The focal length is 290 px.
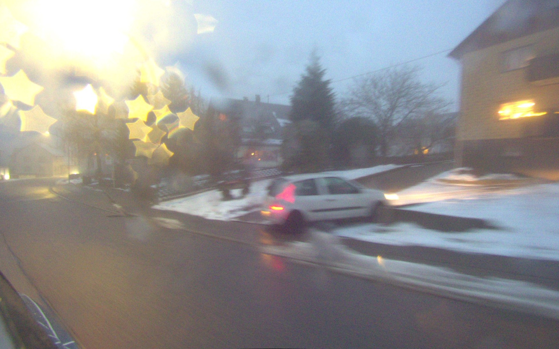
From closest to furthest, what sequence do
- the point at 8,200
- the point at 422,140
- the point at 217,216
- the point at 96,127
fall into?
1. the point at 217,216
2. the point at 8,200
3. the point at 422,140
4. the point at 96,127

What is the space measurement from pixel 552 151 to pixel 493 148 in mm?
2561

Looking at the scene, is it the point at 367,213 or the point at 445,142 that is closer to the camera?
the point at 367,213

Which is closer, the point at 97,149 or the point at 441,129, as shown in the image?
the point at 441,129

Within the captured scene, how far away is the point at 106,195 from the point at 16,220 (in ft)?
40.3

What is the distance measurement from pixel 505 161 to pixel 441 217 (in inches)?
577

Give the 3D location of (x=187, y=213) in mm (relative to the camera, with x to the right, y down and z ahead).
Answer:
(-3397, 1490, 11187)

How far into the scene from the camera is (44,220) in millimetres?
10501

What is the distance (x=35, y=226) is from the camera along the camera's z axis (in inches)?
357

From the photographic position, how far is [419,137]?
78.9 ft

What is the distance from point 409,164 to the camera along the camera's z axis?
22593 mm

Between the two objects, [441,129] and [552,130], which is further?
[441,129]

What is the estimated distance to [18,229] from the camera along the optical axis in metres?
8.73

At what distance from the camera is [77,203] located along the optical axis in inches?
684

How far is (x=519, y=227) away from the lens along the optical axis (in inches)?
209

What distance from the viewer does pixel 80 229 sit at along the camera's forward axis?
341 inches

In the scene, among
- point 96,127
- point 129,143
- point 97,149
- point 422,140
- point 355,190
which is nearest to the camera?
point 355,190

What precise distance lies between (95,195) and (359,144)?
20482 millimetres

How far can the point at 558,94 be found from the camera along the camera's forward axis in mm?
14649

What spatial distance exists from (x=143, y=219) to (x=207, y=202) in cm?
299

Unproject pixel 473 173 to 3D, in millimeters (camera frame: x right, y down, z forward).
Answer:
(9787, 6, 14360)

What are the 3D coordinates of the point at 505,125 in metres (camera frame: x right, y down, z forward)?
(13.28, -2.69, 16.77)

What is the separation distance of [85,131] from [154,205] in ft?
101
